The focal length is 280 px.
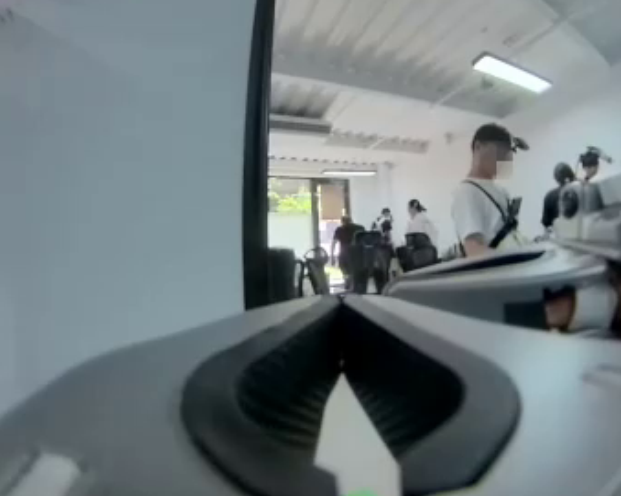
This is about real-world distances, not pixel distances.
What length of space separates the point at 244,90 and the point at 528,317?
0.281 m

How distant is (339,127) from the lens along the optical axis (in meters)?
3.707

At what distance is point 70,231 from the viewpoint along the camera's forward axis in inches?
9.27

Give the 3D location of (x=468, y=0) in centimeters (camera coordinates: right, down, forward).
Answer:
(119.2, -172.8, 129.7)

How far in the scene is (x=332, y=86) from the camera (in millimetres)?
2273

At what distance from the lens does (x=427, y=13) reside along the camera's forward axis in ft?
4.854

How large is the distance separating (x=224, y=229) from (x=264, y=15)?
0.786 feet

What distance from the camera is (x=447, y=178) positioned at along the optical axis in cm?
390.8

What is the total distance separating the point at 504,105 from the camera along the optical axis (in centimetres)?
293.0

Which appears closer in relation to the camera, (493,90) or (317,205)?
(493,90)

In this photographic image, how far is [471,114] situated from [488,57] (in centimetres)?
158.7

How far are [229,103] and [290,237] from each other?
423.0cm

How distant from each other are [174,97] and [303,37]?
2215 mm

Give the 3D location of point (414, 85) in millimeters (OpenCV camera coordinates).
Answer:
(1172, -1739, 2538)

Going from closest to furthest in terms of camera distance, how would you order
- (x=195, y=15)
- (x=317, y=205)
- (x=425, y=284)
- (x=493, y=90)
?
(x=425, y=284) < (x=195, y=15) < (x=493, y=90) < (x=317, y=205)

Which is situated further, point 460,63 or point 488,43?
point 460,63

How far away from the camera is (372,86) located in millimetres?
2372

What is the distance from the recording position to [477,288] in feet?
0.366

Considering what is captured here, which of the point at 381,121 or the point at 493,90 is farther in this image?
the point at 381,121

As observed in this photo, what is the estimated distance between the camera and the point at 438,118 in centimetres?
337.0

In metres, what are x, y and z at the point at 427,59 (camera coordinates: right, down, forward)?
(1.154, -1.753, 2.090)

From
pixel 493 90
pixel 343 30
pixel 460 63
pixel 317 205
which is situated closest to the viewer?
pixel 343 30

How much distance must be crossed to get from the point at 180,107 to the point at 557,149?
394.6 cm
